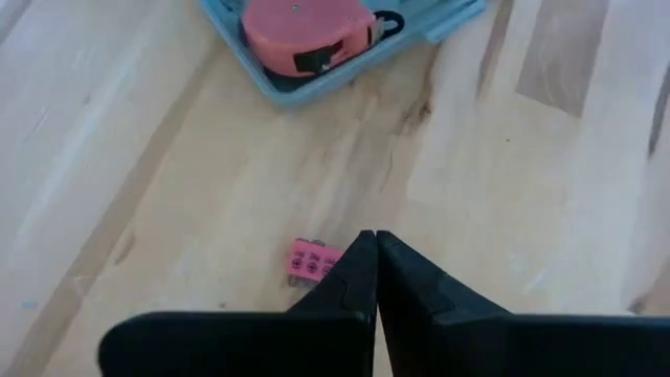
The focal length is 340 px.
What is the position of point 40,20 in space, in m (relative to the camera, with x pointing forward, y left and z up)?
(0.200, 0.177, 0.102)

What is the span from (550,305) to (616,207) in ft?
0.237

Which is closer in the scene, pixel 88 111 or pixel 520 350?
pixel 520 350

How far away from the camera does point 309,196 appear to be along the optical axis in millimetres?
186

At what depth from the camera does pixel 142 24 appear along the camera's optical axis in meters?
0.204

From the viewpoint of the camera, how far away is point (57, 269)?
169mm

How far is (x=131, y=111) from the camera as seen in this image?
0.191 metres

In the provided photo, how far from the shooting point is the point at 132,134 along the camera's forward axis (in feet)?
0.616

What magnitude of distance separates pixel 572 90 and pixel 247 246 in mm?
219

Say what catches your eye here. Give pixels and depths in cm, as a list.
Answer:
- round pink tape measure (304, 31): 17.7 cm
- small pink block (311, 261): 17.1 cm

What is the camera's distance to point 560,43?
219mm

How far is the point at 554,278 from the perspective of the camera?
7.25 inches

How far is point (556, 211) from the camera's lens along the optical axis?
7.60 inches

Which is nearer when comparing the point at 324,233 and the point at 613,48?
the point at 324,233

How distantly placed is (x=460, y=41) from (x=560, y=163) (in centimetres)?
9.8

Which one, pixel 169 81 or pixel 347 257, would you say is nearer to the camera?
pixel 347 257

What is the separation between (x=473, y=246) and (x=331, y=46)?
13.2cm

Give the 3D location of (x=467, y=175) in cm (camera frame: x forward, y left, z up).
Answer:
(19.5, -7.4, 0.9)
